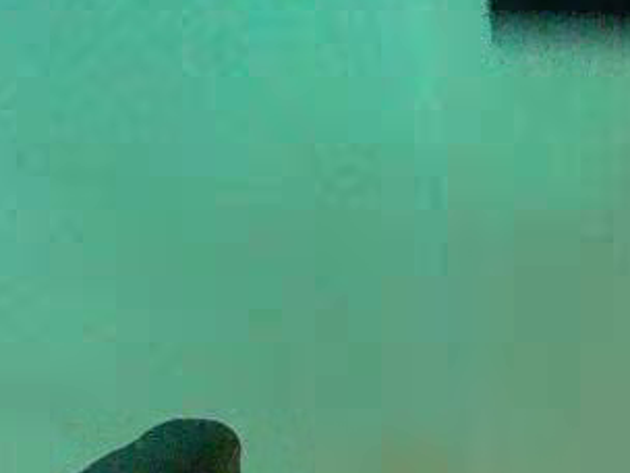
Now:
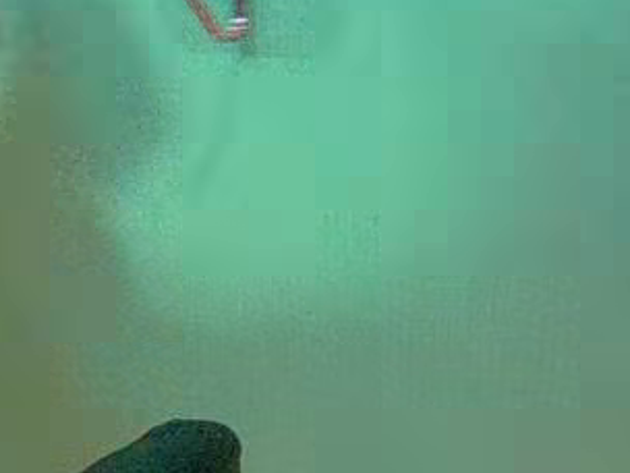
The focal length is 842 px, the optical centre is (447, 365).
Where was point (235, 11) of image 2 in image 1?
out of view
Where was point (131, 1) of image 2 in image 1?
out of view
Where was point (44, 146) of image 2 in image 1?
out of view
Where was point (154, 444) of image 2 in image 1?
on the gripper
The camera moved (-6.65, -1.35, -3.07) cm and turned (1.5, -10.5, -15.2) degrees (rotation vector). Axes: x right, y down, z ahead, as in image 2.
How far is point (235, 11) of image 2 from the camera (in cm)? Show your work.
Same point in image 1: out of view, so can't triangulate
Depth by eye ≈ 20.0 cm
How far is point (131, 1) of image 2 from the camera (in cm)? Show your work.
Same point in image 1: out of view, so can't triangulate
Depth by eye ≈ 21.1 cm
